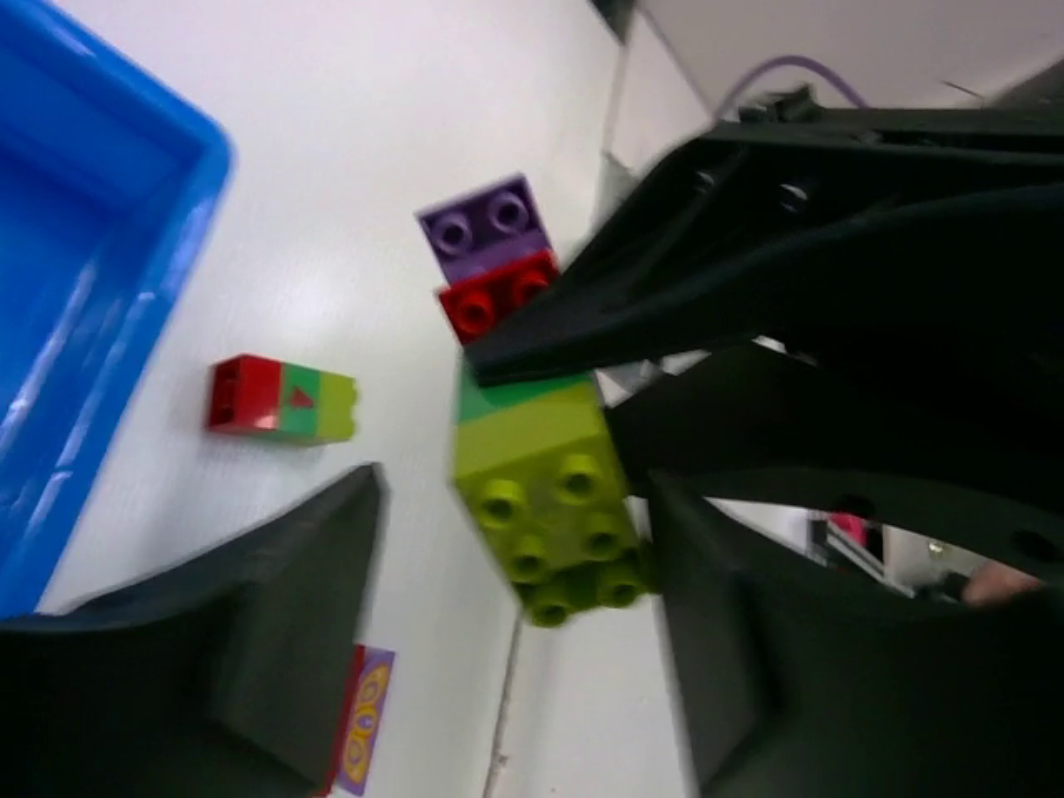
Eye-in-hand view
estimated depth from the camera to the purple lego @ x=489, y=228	17.4 centimetres
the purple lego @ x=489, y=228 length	3.0 centimetres
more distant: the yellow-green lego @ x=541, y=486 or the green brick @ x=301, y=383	the green brick
